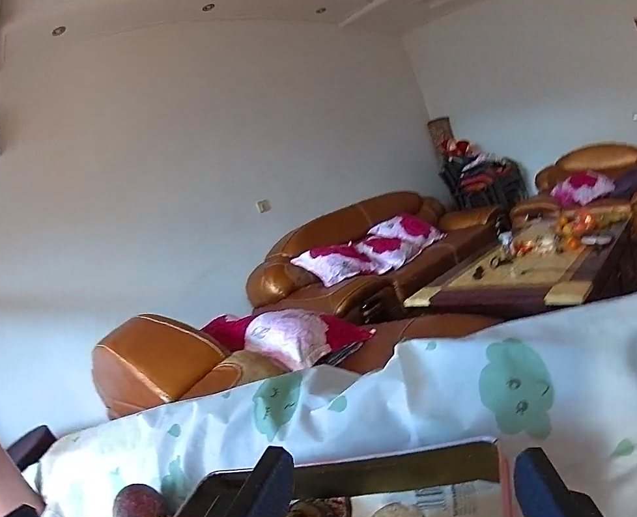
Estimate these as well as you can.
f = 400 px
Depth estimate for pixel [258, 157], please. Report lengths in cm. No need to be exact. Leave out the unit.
308
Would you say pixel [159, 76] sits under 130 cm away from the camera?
No
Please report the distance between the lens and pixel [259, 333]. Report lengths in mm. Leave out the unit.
1427
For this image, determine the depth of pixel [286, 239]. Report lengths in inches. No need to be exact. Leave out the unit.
117
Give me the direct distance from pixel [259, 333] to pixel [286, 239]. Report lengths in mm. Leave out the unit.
1589
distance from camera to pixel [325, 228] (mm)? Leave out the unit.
3055
